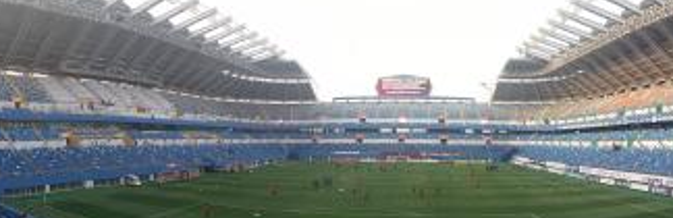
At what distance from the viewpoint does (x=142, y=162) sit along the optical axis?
181ft

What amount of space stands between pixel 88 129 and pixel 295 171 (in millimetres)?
21542

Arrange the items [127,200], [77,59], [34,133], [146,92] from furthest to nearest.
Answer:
[146,92]
[77,59]
[34,133]
[127,200]

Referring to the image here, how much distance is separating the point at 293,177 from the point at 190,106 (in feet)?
101

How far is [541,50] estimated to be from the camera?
237 ft

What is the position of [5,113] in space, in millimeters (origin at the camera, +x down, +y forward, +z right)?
(501, 52709, -28896)

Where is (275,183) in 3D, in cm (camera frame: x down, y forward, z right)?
(634, 4774, -502)

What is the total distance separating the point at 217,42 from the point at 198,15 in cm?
1129

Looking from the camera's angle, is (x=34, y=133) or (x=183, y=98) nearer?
(x=34, y=133)

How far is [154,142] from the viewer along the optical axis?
66590mm

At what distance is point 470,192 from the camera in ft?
135

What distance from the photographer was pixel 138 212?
102 feet

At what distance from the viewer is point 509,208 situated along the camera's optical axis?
105 feet

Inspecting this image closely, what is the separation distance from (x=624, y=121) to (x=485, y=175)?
63.1ft

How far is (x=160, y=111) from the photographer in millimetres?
71851

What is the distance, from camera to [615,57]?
64.2 metres

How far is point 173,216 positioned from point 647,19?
141 ft

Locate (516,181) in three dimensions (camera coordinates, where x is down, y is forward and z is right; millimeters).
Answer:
(6521, 48913, 16171)

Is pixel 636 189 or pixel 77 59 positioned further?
pixel 77 59

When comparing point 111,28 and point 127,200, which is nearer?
point 127,200

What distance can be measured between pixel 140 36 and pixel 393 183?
95.4 ft

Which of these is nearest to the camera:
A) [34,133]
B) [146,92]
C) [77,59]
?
[34,133]

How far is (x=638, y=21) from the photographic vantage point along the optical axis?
164ft
